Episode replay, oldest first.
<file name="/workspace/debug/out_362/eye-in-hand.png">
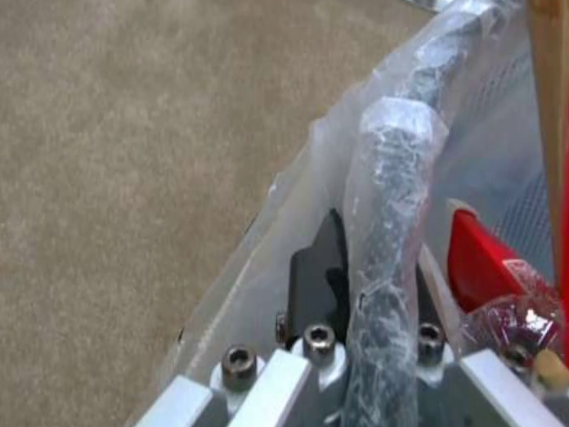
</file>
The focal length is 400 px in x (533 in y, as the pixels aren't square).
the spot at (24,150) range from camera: 632 mm
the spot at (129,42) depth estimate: 783 mm
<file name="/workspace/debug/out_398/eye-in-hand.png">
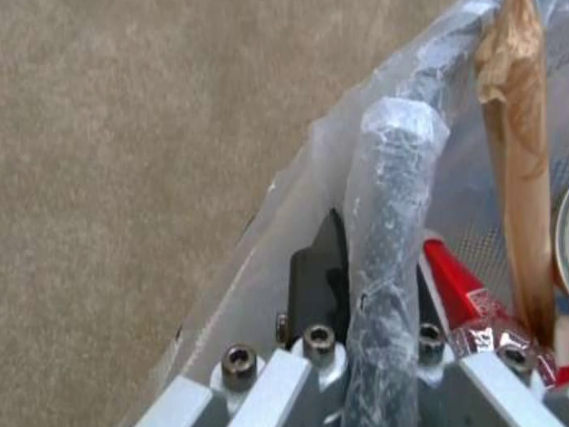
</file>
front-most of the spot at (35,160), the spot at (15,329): the spot at (15,329)
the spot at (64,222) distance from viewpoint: 498 mm
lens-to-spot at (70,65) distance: 618 mm
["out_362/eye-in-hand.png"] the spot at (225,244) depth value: 559 mm
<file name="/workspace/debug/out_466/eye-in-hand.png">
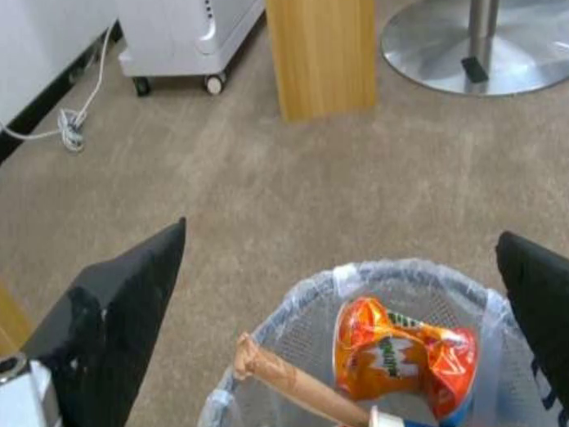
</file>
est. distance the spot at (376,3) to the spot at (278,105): 539 mm
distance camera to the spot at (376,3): 1367 mm
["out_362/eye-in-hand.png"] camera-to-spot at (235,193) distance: 606 mm
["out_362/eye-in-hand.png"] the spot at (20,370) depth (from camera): 462 mm
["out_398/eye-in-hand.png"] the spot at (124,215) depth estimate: 508 mm
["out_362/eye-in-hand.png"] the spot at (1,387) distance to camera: 451 mm
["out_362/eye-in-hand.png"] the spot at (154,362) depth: 472 mm
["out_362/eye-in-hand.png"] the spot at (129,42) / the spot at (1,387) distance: 507 mm
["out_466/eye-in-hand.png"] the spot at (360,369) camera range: 273 mm
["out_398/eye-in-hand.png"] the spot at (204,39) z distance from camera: 668 mm
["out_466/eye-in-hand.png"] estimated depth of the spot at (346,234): 728 mm
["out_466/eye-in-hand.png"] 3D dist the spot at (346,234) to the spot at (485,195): 261 mm
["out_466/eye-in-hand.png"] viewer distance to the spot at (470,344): 247 mm
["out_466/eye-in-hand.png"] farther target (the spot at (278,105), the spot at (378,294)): the spot at (278,105)
